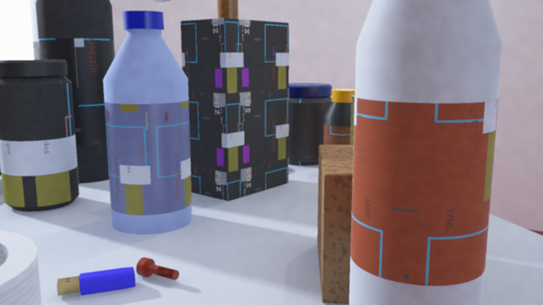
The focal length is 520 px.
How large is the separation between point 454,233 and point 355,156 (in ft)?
0.17

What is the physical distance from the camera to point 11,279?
0.20 meters

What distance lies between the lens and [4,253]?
0.785 feet

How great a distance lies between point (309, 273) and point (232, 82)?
0.21m

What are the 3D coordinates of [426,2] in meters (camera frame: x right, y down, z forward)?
(0.059, -0.057, 0.200)

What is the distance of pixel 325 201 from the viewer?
274 mm

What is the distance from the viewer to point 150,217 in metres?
0.39

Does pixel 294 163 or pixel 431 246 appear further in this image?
pixel 294 163

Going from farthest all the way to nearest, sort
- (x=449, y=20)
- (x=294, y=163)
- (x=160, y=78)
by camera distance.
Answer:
(x=294, y=163) → (x=160, y=78) → (x=449, y=20)

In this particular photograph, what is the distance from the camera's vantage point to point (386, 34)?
206mm

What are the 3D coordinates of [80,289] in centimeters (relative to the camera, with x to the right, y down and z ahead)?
(-10.6, 7.7, 29.2)

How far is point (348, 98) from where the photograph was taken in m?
0.57

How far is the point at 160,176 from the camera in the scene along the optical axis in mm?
390

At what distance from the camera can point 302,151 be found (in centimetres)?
62.9

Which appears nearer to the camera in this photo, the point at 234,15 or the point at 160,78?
the point at 160,78

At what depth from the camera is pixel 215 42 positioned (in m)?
0.46

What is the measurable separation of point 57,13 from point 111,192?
224mm

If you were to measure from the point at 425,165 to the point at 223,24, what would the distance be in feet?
0.96

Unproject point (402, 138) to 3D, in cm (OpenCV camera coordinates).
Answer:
(5.2, -0.5, 20.7)

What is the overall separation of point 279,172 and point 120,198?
188 mm

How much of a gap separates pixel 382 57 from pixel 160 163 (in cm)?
22.5

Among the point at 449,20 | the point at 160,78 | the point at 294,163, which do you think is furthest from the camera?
the point at 294,163

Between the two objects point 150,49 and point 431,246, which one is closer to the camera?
point 431,246
